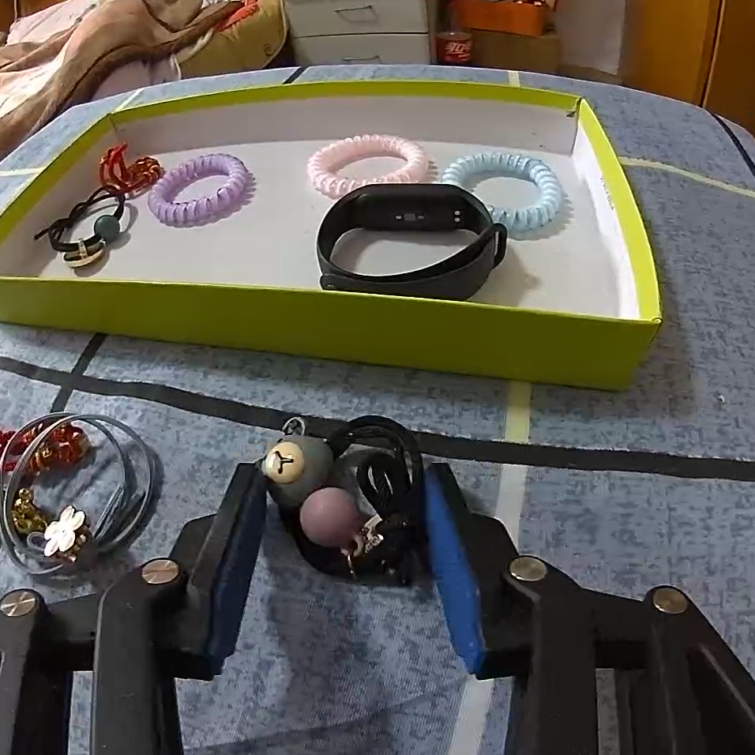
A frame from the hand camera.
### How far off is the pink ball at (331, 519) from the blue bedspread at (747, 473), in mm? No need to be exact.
about 126 mm

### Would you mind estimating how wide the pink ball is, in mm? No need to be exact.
about 14 mm

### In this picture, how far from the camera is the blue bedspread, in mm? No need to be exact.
about 106 mm

